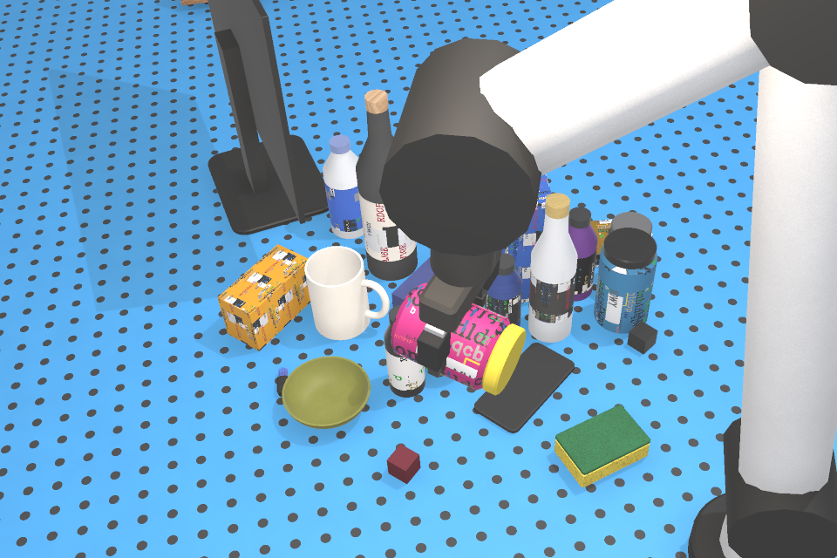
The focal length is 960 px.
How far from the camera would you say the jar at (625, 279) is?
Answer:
about 1.25m
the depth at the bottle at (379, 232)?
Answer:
about 1.36m
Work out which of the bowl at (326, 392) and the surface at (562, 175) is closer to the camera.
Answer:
the bowl at (326, 392)
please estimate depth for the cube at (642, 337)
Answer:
about 1.28m
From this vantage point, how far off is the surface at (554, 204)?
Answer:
about 1.18m
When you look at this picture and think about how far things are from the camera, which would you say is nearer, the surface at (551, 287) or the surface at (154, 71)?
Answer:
the surface at (551, 287)
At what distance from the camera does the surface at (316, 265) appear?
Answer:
about 1.33m
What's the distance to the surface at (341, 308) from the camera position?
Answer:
about 1.30m
